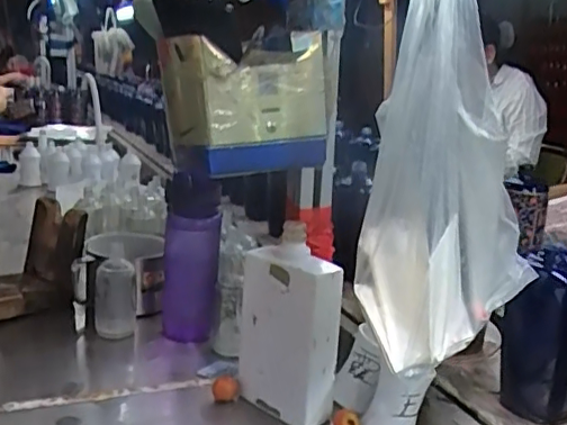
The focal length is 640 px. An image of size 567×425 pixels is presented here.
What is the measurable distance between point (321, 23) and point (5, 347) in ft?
1.887

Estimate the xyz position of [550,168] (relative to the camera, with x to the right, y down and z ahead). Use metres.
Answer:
(1.020, -0.170, 2.447)

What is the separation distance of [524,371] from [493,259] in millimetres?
176

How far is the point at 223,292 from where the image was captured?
83.5 cm

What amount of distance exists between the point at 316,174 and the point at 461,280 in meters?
0.210

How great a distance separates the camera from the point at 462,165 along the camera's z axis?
51.0 cm

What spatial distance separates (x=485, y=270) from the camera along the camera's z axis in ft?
1.868

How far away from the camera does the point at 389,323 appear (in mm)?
506

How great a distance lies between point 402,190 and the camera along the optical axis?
1.625 feet

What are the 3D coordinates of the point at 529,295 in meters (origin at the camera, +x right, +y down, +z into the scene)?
(0.247, 0.083, 0.649)

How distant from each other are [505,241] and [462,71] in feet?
0.548

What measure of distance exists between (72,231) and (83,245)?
33mm

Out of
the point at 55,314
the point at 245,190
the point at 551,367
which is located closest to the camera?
the point at 551,367

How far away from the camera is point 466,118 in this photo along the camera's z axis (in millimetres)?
501

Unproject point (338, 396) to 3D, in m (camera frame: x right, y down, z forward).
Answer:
(0.060, 0.202, 0.712)

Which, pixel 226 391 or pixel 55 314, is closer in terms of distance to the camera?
pixel 226 391

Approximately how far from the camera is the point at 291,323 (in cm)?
67.1

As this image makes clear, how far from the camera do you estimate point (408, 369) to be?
19.55 inches

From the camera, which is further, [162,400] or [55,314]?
[55,314]

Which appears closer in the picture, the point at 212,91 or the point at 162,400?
the point at 212,91

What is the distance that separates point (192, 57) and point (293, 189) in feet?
0.604

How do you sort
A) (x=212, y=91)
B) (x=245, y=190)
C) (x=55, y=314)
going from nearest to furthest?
(x=212, y=91), (x=55, y=314), (x=245, y=190)

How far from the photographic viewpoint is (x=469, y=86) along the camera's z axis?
513mm
